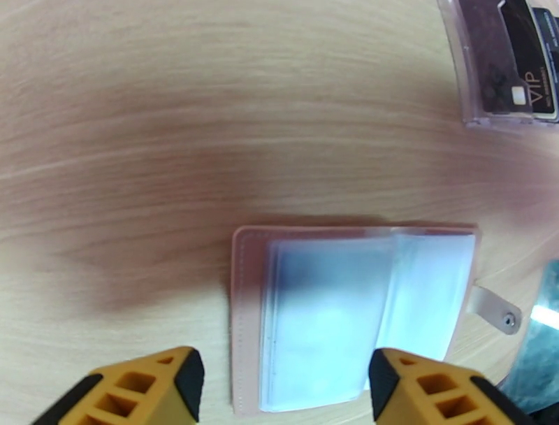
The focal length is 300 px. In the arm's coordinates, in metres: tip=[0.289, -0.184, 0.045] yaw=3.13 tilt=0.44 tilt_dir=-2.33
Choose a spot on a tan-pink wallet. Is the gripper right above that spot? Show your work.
Tan-pink wallet: pixel (244, 315)
Going straight down, the gripper lands at: (262, 318)
Error right in the picture ≈ -0.007 m
Error up in the picture ≈ 0.000 m
Picture right, in the arm's axes = (cos(yaw), sin(yaw)) = (cos(3.13), sin(3.13)) = (-1.000, 0.012)
Picture up, in the arm's axes = (-sin(yaw), cos(yaw)) = (-0.012, -1.000)
Move = error right · picture right + error up · picture up = -0.007 · (-1.000, 0.012) + 0.000 · (-0.012, -1.000) = (0.007, 0.000) m
New position = tip + move = (0.289, -0.184) + (0.007, 0.000) = (0.296, -0.184) m
Length of the move = √(0.007² + 0.000²) = 0.007 m
Lined up (within 0.02 m)? 0.007 < 0.02, so yes
